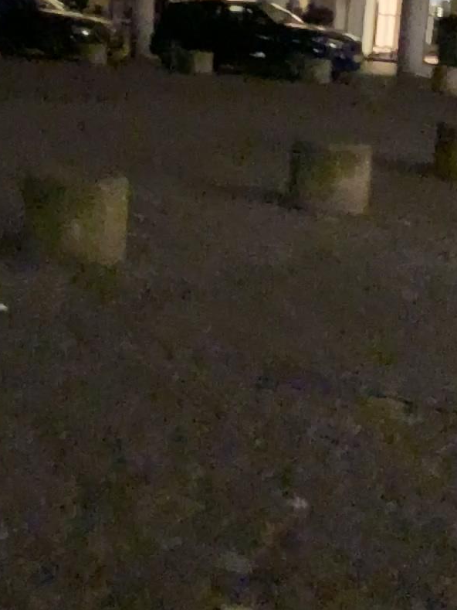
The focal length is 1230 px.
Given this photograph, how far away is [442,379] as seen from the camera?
4.30m

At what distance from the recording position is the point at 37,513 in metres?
3.03

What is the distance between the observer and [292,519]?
10.1 feet

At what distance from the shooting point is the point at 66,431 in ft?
11.9

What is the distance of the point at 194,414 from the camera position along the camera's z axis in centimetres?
383
